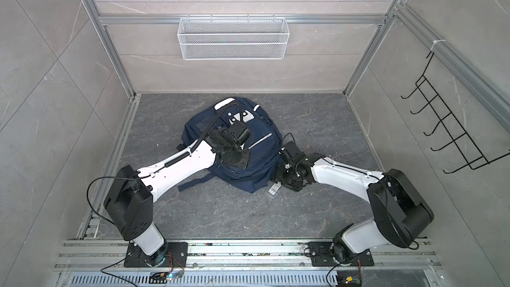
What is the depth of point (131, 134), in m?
1.067
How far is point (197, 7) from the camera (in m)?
0.913
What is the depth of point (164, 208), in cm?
84.9
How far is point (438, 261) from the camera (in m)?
0.743
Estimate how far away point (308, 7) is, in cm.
92.1
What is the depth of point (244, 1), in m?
0.891
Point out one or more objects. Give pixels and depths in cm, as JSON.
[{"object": "white wire mesh basket", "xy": [196, 42], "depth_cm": 95.6}, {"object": "aluminium frame rails", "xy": [402, 14], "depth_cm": 84.2}, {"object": "black wire hook rack", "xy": [474, 159], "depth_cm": 59.1}]
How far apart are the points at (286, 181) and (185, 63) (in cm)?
72.5
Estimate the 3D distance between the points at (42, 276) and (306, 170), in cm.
88.5
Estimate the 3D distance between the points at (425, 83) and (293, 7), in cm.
54.3
